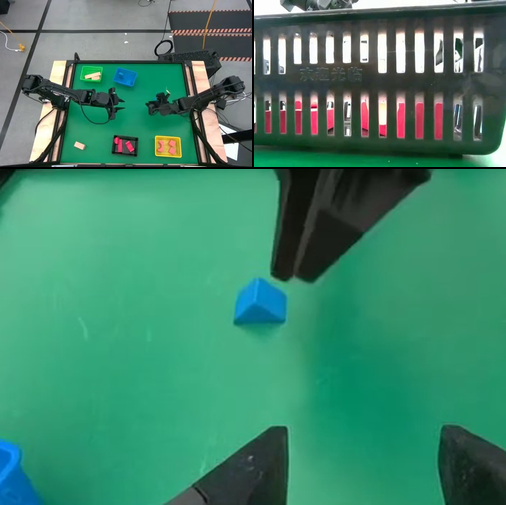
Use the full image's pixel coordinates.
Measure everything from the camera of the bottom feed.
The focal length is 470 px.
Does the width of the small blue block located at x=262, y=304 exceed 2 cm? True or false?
True
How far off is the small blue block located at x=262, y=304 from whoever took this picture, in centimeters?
34.8 cm from the camera.
